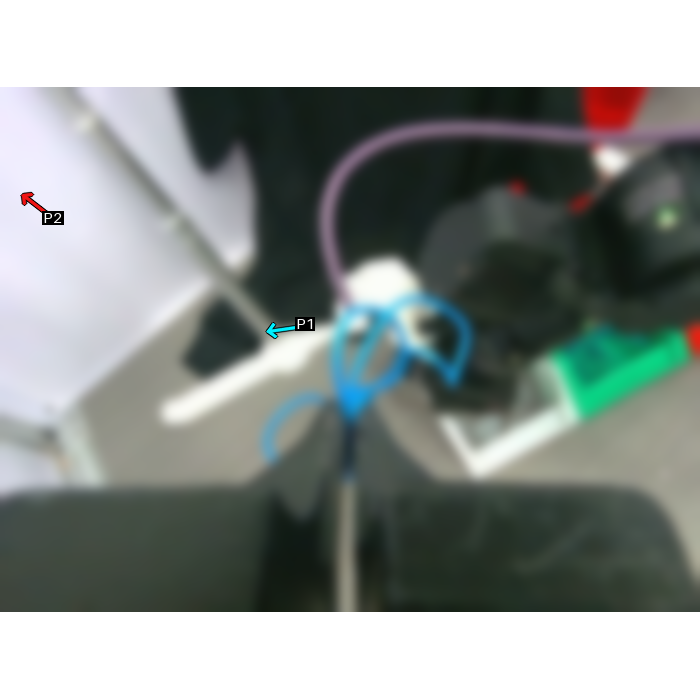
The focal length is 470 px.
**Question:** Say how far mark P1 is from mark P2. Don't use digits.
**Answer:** Thirty-one centimetres

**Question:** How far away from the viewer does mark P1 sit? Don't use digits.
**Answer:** Fifty-eight centimetres

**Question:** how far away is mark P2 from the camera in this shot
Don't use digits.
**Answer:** Fifty-three centimetres

